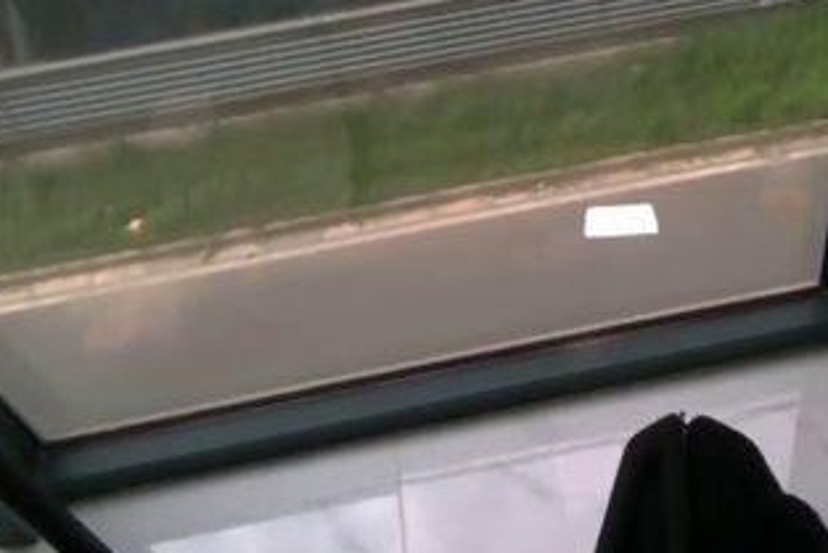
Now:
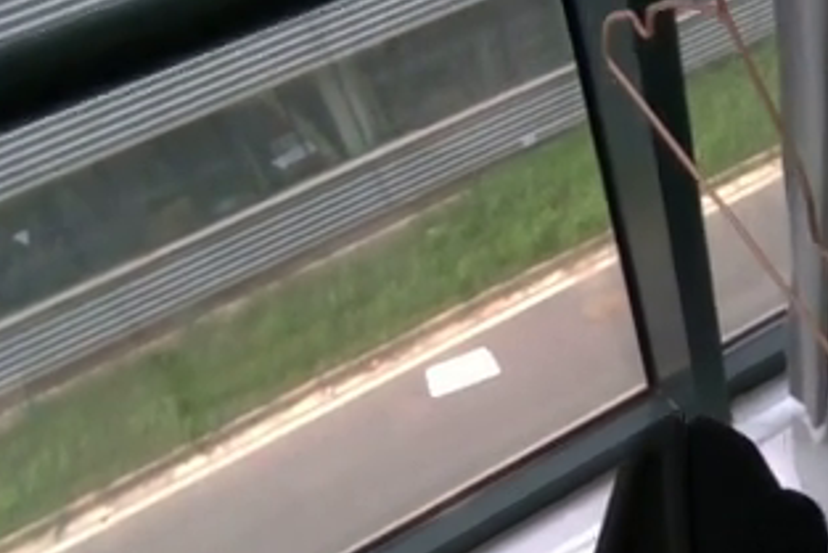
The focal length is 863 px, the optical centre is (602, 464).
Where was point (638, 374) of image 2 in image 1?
[812, 271]
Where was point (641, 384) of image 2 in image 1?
[812, 281]
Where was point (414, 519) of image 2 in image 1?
[544, 343]
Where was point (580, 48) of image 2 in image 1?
out of view
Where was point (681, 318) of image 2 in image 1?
out of view
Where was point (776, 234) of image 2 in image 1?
out of view
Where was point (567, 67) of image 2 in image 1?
out of view
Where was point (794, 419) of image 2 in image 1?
out of view
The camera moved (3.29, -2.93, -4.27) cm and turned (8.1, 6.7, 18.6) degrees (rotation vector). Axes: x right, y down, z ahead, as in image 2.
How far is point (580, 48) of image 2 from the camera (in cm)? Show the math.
Match in image 1: out of view, so can't triangulate
Depth ≈ 121.4 cm
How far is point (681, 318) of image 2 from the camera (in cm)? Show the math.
Match in image 1: out of view, so can't triangulate
Depth ≈ 139.3 cm
